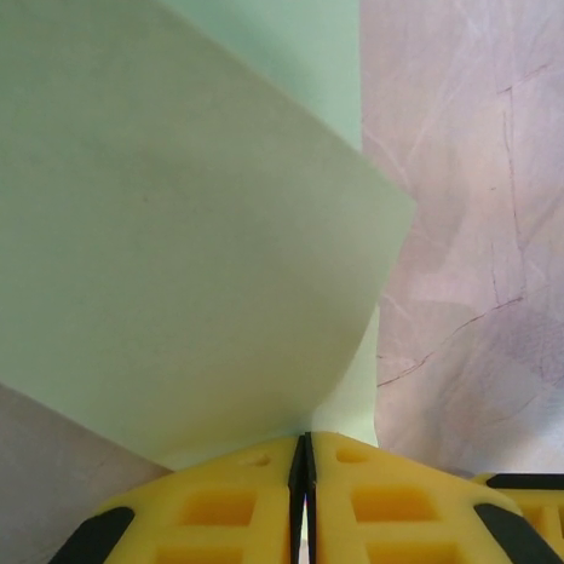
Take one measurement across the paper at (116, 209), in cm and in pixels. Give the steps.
True size ≈ 4.6 cm
Opposite edges: (23, 391), (205, 40)
Size in pixels = sqrt((205 - 23)^2 + (391 - 40)^2) = 395 px
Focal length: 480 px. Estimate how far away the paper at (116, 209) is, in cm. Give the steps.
Distance from the camera = focal length * true size / size in pixels = 480 * 4.6 / 395 = 5.6 cm
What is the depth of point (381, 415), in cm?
10.7
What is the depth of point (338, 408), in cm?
9.5
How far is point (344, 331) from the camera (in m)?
0.09
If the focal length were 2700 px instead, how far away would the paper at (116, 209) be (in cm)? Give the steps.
Distance from the camera = focal length * true size / size in pixels = 2700 * 4.6 / 395 = 31.4 cm
